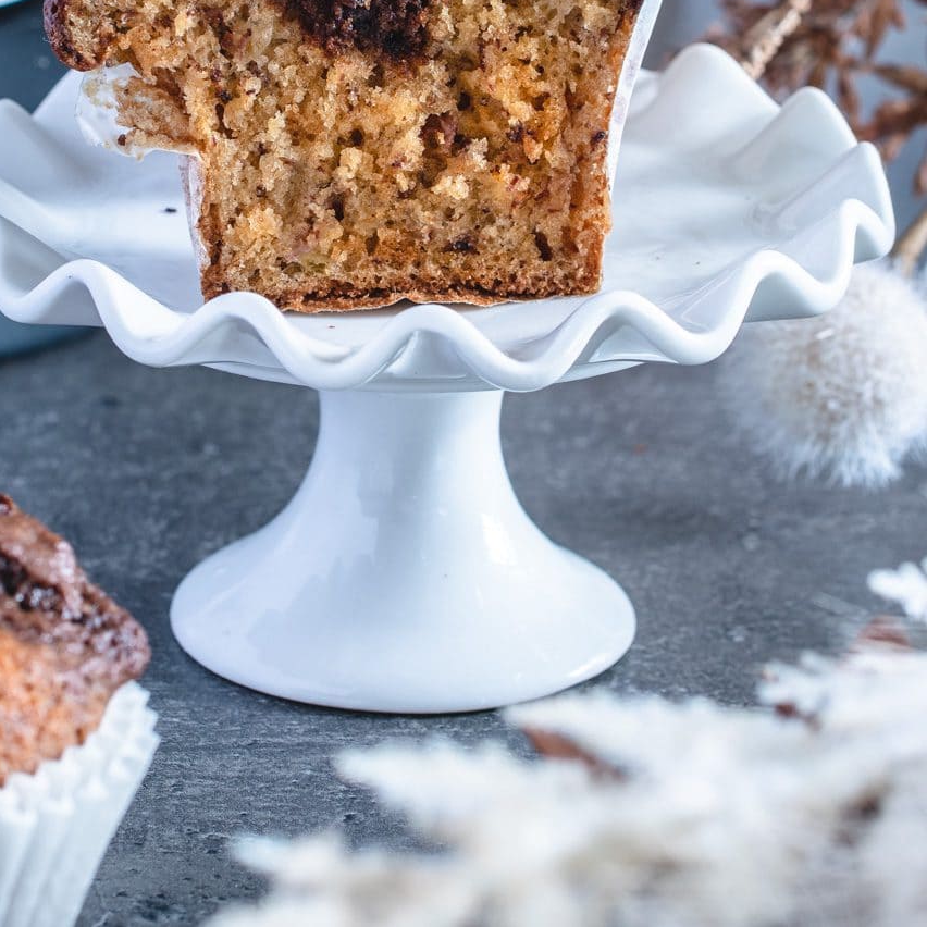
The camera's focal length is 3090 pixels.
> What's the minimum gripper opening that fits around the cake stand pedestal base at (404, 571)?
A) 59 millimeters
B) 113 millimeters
A)
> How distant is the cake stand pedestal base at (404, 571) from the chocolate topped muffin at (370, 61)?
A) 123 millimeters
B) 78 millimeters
B)
